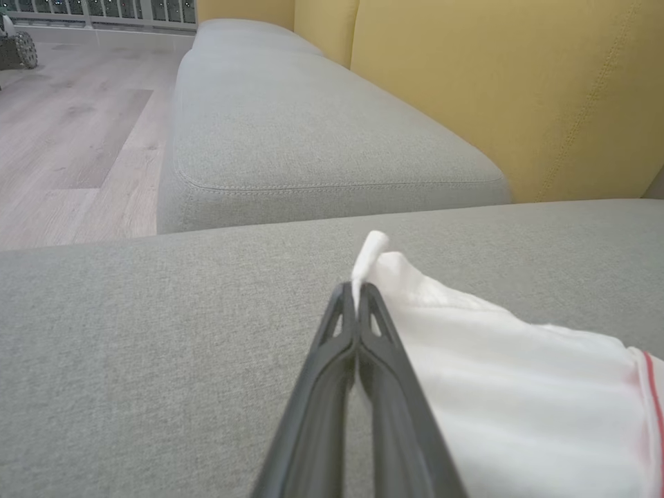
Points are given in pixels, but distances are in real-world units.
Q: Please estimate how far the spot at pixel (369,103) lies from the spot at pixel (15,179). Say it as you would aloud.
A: One hundred seven centimetres
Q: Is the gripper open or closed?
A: Closed, pinching white fabric
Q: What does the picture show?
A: A gripper pinches a piece of white cloth with a red stripe over a grey sofa with yellow back cushions, with a pale wood-look floor to the left.
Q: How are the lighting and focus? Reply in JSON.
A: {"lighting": "bright and even", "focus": "slightly soft"}
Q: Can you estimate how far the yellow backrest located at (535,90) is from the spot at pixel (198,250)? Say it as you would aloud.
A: Fifty-nine centimetres
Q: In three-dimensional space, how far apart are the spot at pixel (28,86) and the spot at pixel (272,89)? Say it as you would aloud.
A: One hundred eighty-seven centimetres
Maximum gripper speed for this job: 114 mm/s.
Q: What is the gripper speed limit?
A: 114 mm/s
